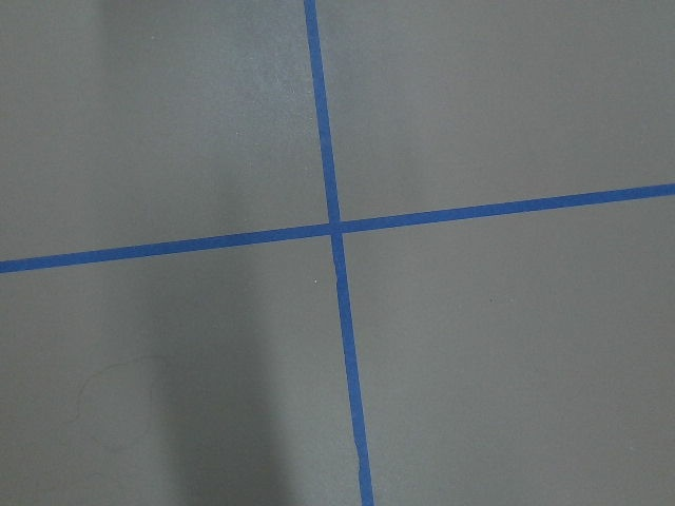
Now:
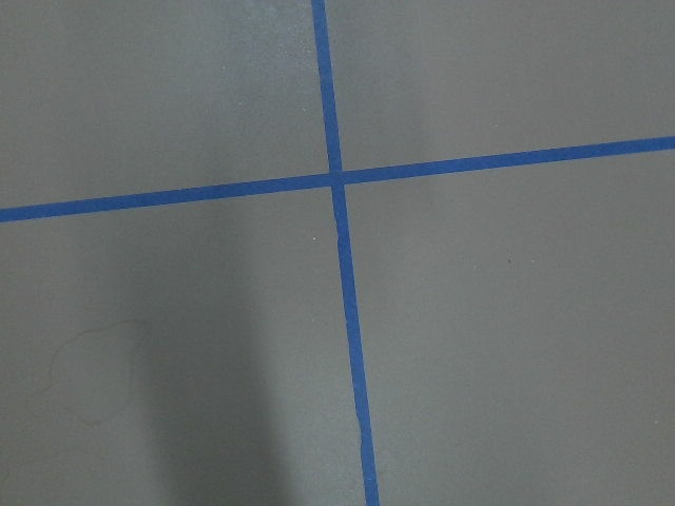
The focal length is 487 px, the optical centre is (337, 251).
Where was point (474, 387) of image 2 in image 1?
[462, 416]
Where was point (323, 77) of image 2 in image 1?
[323, 140]
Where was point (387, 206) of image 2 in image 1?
[380, 252]
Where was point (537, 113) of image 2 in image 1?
[512, 169]
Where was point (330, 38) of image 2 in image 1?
[329, 107]
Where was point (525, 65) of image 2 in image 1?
[500, 128]
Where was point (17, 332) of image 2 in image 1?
[50, 367]
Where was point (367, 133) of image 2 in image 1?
[362, 188]
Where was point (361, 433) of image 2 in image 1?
[359, 460]
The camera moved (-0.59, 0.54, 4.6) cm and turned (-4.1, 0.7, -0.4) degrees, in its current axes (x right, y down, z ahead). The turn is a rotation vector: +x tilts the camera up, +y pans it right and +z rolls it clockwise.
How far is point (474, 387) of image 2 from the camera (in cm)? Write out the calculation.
Same point in image 1: (462, 416)
Lens distortion: small
With the camera's turn undone = (462, 416) rotated by (4.1, -0.7, 0.4) degrees = (452, 378)
Parallax in x = 452 − 474 = -22 px
Pixels from centre = 452 − 337 = 115 px
Depth = (focal length × move right − pixels from centre × move ahead) ÷ parallax = (487 × (-0.59) − 115 × 4.6) ÷ (-22) = (-287.33 − 529) ÷ (-22) = -816.33 ÷ (-22) = 37.1 cm
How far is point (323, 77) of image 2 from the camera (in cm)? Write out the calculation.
Same point in image 1: (323, 140)
Lens distortion: small
With the camera's turn undone = (323, 140) rotated by (4.1, -0.7, 0.4) degrees = (318, 102)
Parallax in y = 102 − 77 = 25 px
Pixels from centre = 102 − 251 = -149 px
Depth = (focal length × move down − pixels from centre × move ahead) ÷ parallax = (487 × 0.54 − (-149) × 4.6) ÷ 25 = (262.98 − (-685.4)) ÷ 25 = 948.38 ÷ 25 = 37.9 cm
